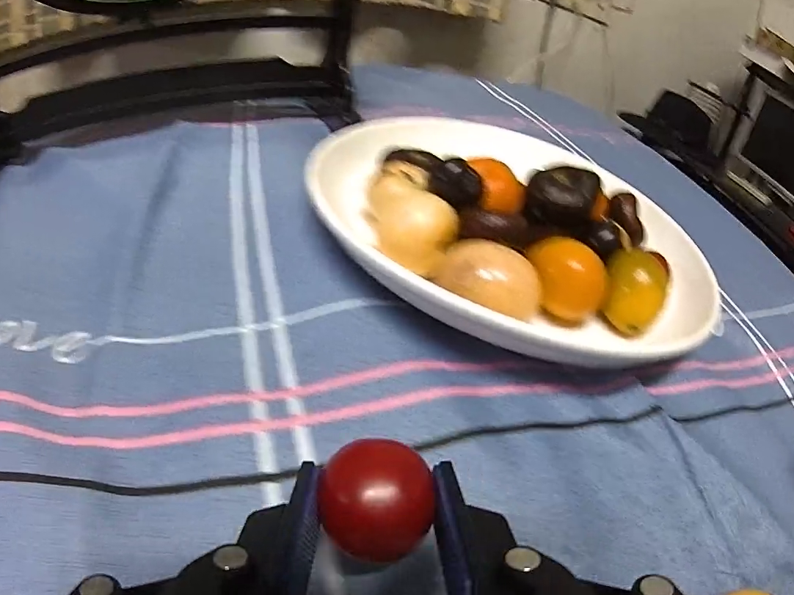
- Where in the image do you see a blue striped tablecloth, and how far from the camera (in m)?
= (80, 480), 0.126 meters
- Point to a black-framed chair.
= (153, 92)
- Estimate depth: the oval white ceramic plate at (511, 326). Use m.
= 0.157
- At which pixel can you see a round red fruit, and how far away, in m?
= (377, 500), 0.103 meters
